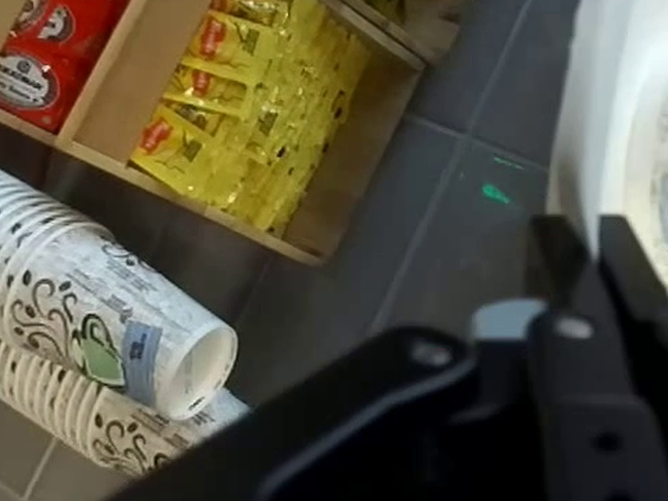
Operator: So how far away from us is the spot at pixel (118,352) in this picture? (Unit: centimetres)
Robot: The spot at pixel (118,352) lies at roughly 57.2 cm from the camera.
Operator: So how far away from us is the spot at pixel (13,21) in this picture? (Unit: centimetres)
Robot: The spot at pixel (13,21) lies at roughly 65.6 cm from the camera.
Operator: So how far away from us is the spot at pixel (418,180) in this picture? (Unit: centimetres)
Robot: The spot at pixel (418,180) lies at roughly 75.8 cm from the camera.
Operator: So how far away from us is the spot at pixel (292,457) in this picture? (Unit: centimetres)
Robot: The spot at pixel (292,457) lies at roughly 10.3 cm from the camera.
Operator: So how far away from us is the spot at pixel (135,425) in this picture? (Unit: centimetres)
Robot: The spot at pixel (135,425) lies at roughly 62.8 cm from the camera.
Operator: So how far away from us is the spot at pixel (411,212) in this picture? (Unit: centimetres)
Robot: The spot at pixel (411,212) lies at roughly 75.6 cm from the camera.
